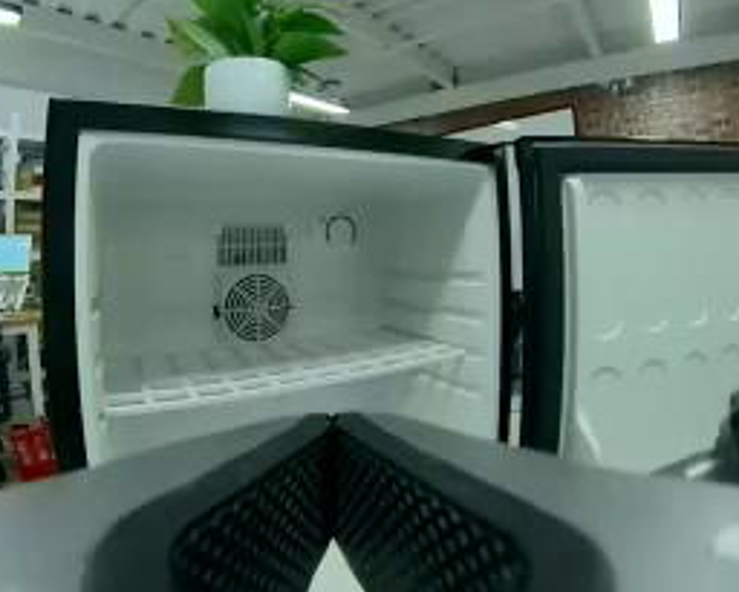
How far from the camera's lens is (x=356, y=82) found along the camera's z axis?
400.3 centimetres

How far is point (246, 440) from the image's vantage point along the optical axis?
0.101m

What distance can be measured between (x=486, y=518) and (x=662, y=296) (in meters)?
0.475

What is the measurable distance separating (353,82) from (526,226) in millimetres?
4138

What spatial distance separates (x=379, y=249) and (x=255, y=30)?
0.327 metres

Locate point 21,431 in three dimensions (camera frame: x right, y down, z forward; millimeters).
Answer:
(-1572, 713, 1692)

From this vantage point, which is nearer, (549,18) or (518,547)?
(518,547)

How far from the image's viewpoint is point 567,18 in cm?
295.4

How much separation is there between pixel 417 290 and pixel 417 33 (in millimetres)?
3538

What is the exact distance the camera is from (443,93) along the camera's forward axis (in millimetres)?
4128

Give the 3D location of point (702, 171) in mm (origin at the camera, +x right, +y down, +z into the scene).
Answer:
(380, -121, 423)

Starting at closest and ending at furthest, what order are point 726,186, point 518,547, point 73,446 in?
point 518,547 → point 73,446 → point 726,186

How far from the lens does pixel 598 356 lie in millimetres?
445

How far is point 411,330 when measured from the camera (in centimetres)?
56.3

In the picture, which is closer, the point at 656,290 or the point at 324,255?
the point at 656,290

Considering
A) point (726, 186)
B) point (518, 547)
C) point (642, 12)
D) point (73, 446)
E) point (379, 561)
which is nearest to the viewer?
point (518, 547)

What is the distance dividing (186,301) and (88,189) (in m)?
0.252

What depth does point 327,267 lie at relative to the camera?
580 millimetres

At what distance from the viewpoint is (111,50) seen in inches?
112.65

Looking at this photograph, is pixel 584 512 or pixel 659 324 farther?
pixel 659 324

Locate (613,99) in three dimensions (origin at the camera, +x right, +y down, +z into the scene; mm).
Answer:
(2268, -1675, 3473)

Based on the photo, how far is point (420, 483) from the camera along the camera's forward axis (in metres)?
0.090

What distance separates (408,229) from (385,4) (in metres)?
3.071
